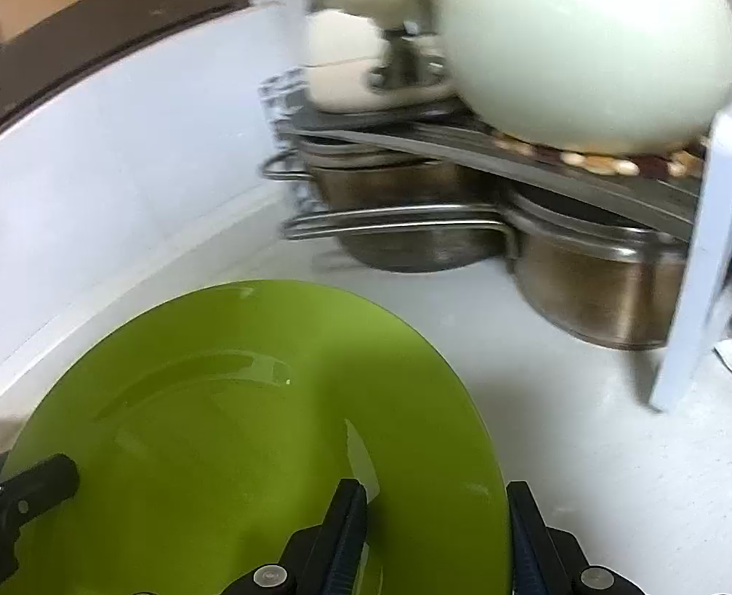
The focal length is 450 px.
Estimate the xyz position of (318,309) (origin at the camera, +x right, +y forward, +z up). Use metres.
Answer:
(-0.018, 0.164, -0.004)

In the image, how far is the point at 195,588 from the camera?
11.5cm

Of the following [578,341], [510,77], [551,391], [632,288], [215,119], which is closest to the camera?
[510,77]

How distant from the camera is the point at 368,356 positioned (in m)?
0.145

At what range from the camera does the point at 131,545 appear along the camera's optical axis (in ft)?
0.427

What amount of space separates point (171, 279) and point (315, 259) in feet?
0.482

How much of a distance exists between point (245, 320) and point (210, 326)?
0.056ft

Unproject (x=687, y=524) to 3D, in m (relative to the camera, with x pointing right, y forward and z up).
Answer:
(0.150, 0.151, -0.103)

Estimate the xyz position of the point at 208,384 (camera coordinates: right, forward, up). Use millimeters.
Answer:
(-63, 167, -32)

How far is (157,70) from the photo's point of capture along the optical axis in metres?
0.341

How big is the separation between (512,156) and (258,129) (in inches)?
11.83

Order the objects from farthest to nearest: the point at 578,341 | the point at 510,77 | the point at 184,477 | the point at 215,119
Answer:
the point at 215,119 → the point at 578,341 → the point at 510,77 → the point at 184,477

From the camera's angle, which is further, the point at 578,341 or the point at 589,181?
the point at 578,341

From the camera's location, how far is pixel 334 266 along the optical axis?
1.319 feet

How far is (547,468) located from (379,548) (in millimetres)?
134

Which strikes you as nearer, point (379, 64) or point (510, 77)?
point (510, 77)

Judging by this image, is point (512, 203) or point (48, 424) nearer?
point (48, 424)

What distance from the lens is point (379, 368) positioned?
0.140 metres

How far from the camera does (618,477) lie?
0.183 metres

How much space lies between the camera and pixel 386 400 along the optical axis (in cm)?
13.2

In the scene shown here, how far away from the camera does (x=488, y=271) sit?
1.124 ft

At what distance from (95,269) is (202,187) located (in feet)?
0.429

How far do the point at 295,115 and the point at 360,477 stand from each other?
0.344m
